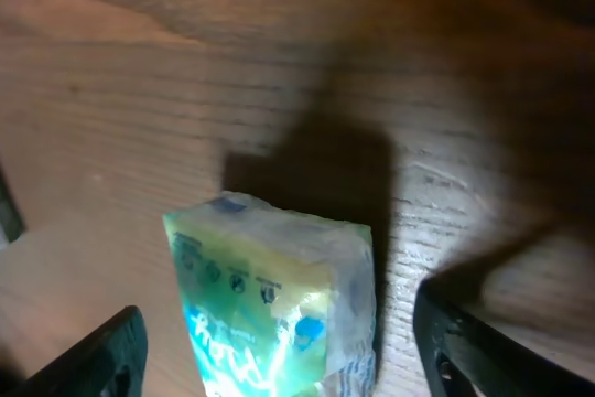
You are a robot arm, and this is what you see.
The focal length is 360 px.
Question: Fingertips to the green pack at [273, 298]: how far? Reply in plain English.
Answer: The green pack at [273, 298] is located 21 millimeters from the end effector's fingertips.

